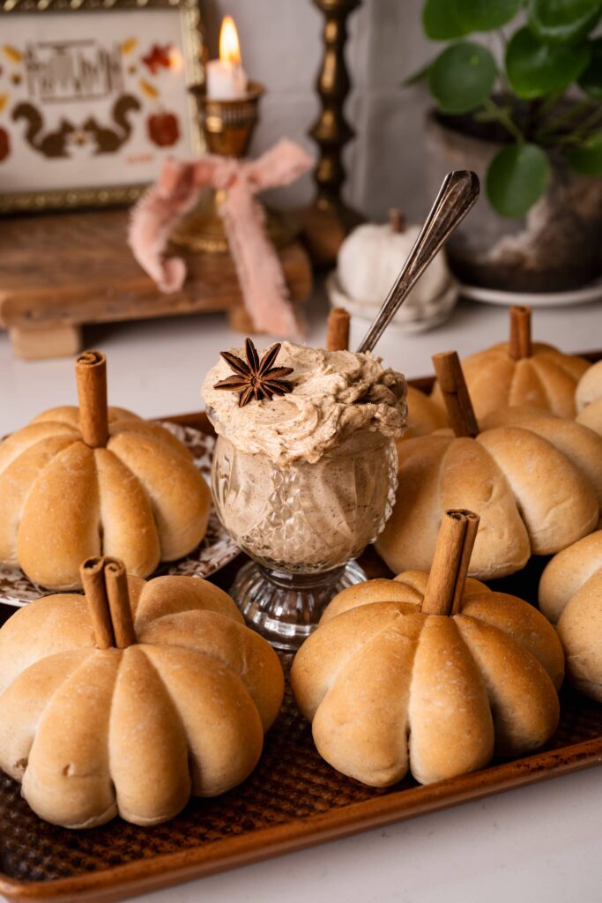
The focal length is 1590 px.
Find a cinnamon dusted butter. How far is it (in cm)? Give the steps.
Location: (310, 405)
Endpoints: (211, 421), (405, 390)
Apparent size = sqrt((405 - 211)^2 + (421 - 390)^2) = 196 px
Actual size ≈ 7.2 cm
Depth = focal length * actual size / apparent size = 1590 * 7.2 / 196 = 58.4 cm
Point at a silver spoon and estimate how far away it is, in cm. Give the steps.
Location: (426, 246)
Endpoints: (363, 350), (469, 172)
Apparent size = sqrt((469 - 363)^2 + (350 - 172)^2) = 207 px
Actual size ≈ 8.4 cm
Depth = focal length * actual size / apparent size = 1590 * 8.4 / 207 = 64.5 cm
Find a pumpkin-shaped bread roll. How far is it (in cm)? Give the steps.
Location: (428, 672)
Endpoints: (299, 705), (556, 642)
Apparent size = sqrt((556 - 299)^2 + (705 - 642)^2) = 265 px
Actual size ≈ 9.3 cm
Depth = focal length * actual size / apparent size = 1590 * 9.3 / 265 = 55.8 cm
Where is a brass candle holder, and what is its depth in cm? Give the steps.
Location: (226, 143)
Endpoints: (220, 253), (249, 81)
Apparent size = sqrt((249 - 220)^2 + (253 - 81)^2) = 174 px
Actual size ≈ 10.3 cm
Depth = focal length * actual size / apparent size = 1590 * 10.3 / 174 = 94.1 cm
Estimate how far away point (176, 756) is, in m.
0.541
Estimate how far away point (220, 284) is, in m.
0.932
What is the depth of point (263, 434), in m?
0.575
